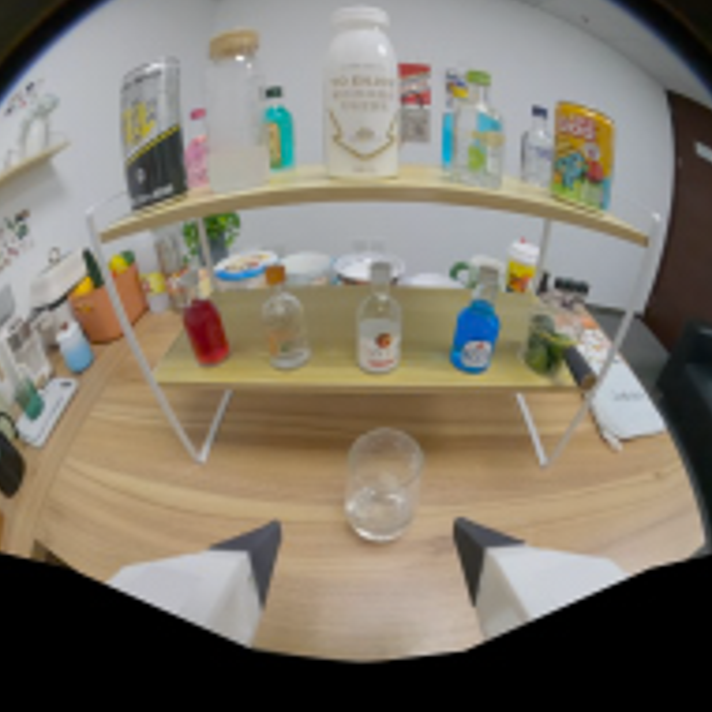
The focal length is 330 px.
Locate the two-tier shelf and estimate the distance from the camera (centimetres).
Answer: 372,192, 19 cm
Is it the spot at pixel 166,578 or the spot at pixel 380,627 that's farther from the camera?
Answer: the spot at pixel 380,627
